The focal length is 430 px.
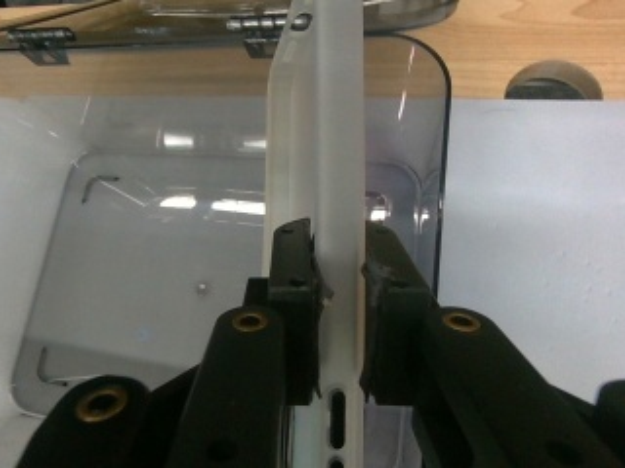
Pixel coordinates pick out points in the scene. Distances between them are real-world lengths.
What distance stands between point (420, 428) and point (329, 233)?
3.9cm

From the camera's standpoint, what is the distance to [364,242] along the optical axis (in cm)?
8.8

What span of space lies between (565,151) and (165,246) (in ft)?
0.722

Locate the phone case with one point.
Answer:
(319,147)

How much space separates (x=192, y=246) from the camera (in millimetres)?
240

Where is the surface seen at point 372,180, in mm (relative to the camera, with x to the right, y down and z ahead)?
(32, -29, 231)

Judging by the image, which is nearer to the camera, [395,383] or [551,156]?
[395,383]

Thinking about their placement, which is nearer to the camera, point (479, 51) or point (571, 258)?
point (571, 258)

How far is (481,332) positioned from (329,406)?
0.106 feet

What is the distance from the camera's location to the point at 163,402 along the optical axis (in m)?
0.063

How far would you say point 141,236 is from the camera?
0.248 metres

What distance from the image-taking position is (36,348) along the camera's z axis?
24.1 cm

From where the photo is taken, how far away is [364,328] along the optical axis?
0.085 meters

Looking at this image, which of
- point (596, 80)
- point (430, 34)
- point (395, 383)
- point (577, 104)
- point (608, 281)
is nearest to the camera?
point (395, 383)

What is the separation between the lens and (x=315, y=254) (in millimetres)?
90

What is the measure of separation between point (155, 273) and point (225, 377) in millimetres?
197

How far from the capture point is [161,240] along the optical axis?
24.5 cm

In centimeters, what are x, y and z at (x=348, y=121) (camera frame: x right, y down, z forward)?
(0.7, -2.2, 8.2)
